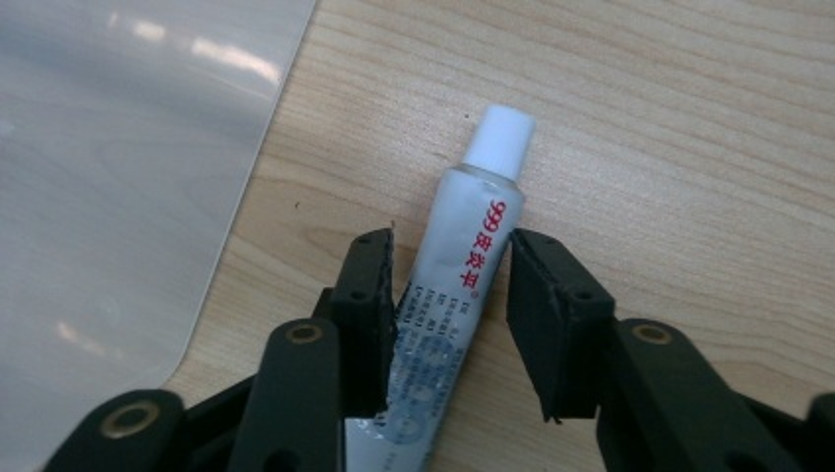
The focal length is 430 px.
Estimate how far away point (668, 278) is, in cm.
11.8
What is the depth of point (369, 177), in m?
0.122
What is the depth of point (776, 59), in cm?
11.5
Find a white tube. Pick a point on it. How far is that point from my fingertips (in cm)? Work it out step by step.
Where the fingertips would meet: at (450, 260), depth ~ 11.2 cm
White tube: at (463, 286), depth ~ 9.0 cm
Ahead = object depth - fingertip depth = 9.0 - 11.2 = -2.2 cm
Right of the fingertips ~ 0.1 cm
Down from the fingertips ~ 0.4 cm
Straight-line distance = sqrt(ahead**2 + right**2 + down**2) = sqrt((-2.2)**2 + 0.1**2 + 0.4**2) = 2.2 cm
